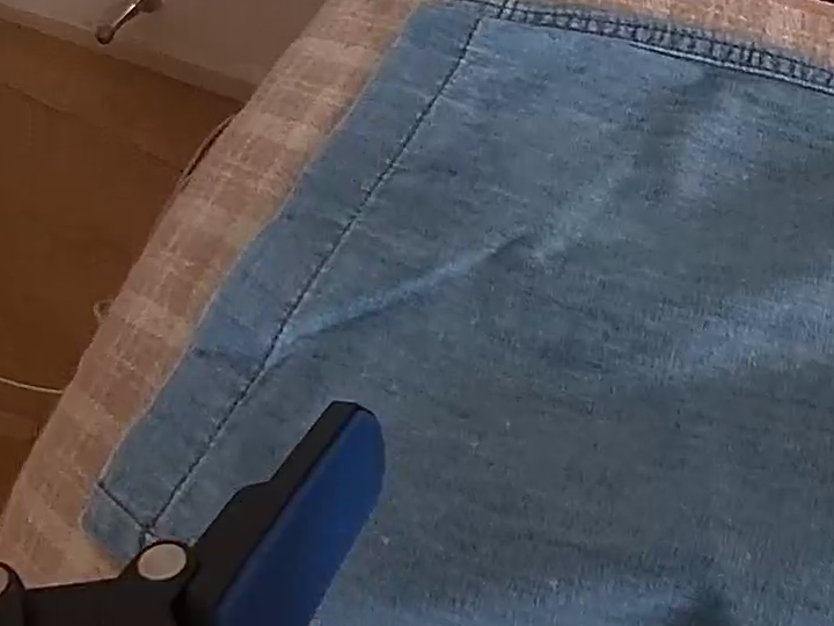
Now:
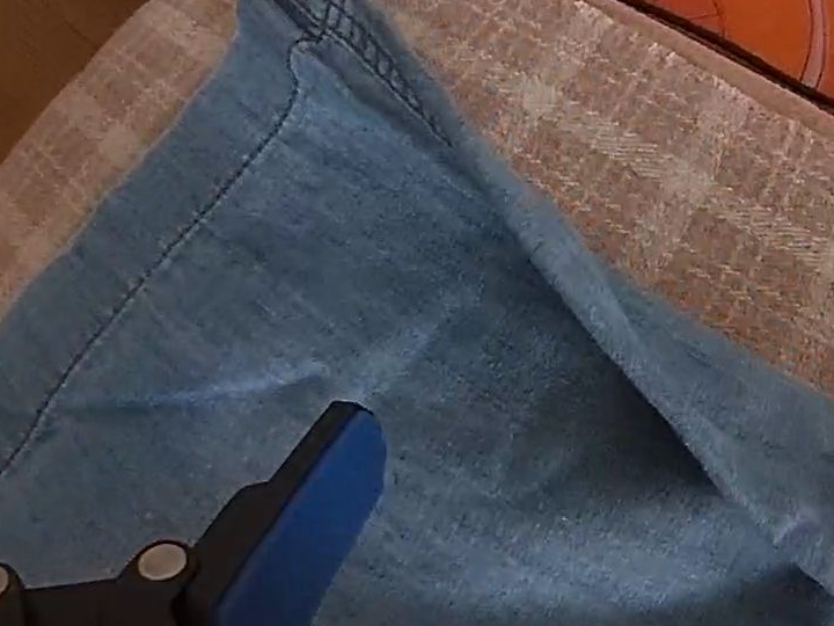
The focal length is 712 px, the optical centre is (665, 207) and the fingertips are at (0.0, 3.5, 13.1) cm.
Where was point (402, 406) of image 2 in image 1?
[593, 245]
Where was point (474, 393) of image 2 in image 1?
[646, 228]
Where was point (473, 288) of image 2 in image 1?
[626, 162]
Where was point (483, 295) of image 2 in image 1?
[635, 165]
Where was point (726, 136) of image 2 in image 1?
[790, 36]
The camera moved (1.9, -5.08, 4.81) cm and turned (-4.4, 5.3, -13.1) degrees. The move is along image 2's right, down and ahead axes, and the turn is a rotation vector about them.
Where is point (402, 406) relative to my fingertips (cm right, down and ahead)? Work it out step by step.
Match in image 1: (593, 245)
Lens distortion: noticeable, but triangulation still works here
Without the rotation = (593, 245) rotated by (4.4, -5.3, 13.1) degrees = (526, 166)
Disparity in y = 166 − 406 = -240 px
Pixels from centre = 166 − 207 = -41 px
Depth = (focal length × move down − pixels from centre × move ahead) ÷ disparity = (712 × (-5.08) − (-41) × 4.81) ÷ (-240) = (-3616.96 − (-197.21)) ÷ (-240) = -3419.75 ÷ (-240) = 14.2 cm
Right of the camera ≈ -5.7 cm
Down from the camera ≈ 4.3 cm
From the fingertips = (right, down, depth) − fingertips = (-5.7, 4.3, 14.2) − (0.0, 3.5, 13.1) = (-5.7, 0.8, 1.1) cm
Is that point where the fingertips would close? no
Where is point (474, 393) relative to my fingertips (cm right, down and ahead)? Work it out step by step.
Match in image 1: (646, 228)
Lens distortion: small
Without the rotation = (646, 228) rotated by (4.4, -5.3, 13.1) degrees = (582, 161)
Disparity in y = 161 − 393 = -232 px
Pixels from centre = 161 − 207 = -46 px
Depth = (focal length × move down − pixels from centre × move ahead) ÷ disparity = (712 × (-5.08) − (-46) × 4.81) ÷ (-232) = (-3616.96 − (-221.26)) ÷ (-232) = -3395.7 ÷ (-232) = 14.6 cm
Right of the camera ≈ -4.2 cm
Down from the camera ≈ 4.0 cm
From the fingertips = (right, down, depth) − fingertips = (-4.2, 4.0, 14.6) − (0.0, 3.5, 13.1) = (-4.2, 0.5, 1.5) cm
Is that point where the fingertips would close? maybe
